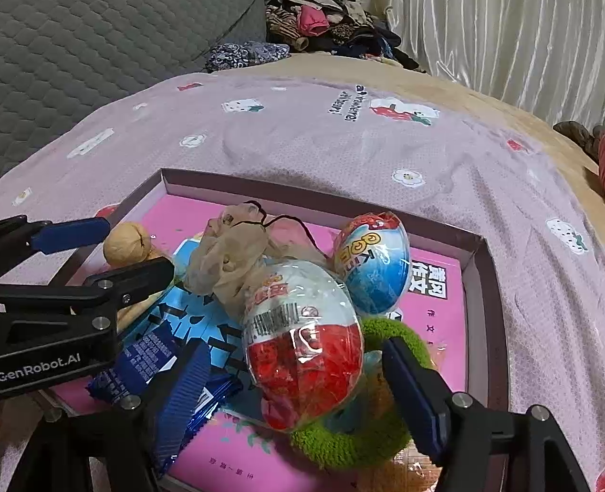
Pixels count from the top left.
Query: What distance is the spot at pixel <141, 335> from the camera at?
(A) 4.7 cm
(B) 16.8 cm
(C) 2.5 cm
(D) 8.9 cm
Result: B
Query: How far does the spot at pixel <412, 292> lie from the point of view of this shot?
(A) 32.4 cm
(B) 20.2 cm
Result: B
Query: depth of the spot at pixel <494, 62>
(A) 156.6 cm
(B) 72.4 cm
(C) 33.5 cm
(D) 338.6 cm
Result: A
Query: How much extra distance from the camera does the spot at pixel <506, 88> have compared with the spot at pixel <255, 369>?
(A) 280.2 cm
(B) 48.3 cm
(C) 86.8 cm
(D) 156.0 cm
Result: D
Query: Does the spot at pixel <405, 140> or the spot at pixel <270, 355> sit farther from the camera?
(A) the spot at pixel <405, 140>
(B) the spot at pixel <270, 355>
Result: A
